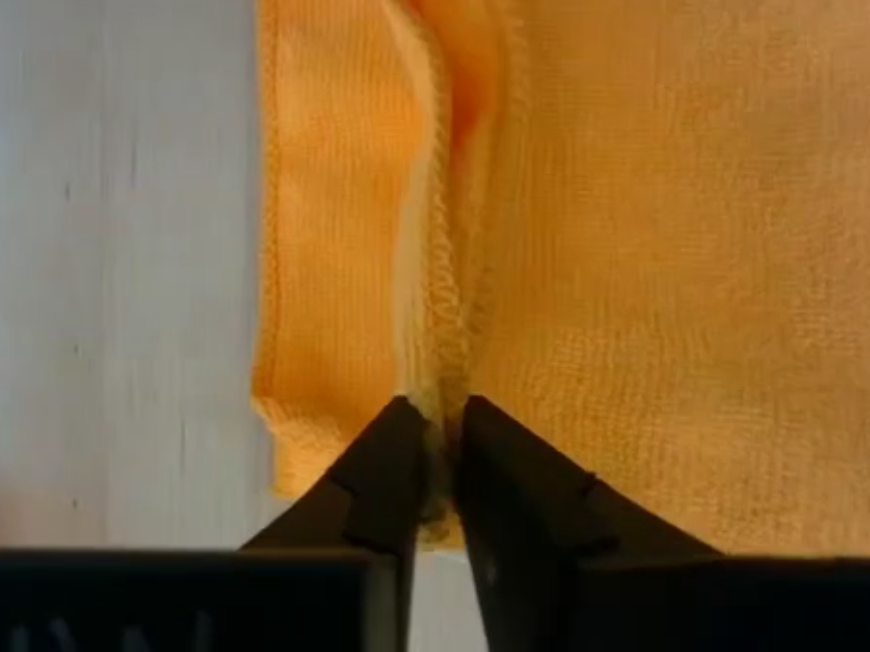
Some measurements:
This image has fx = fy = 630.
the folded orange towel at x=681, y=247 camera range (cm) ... 13
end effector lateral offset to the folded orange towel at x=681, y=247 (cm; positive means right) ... 5
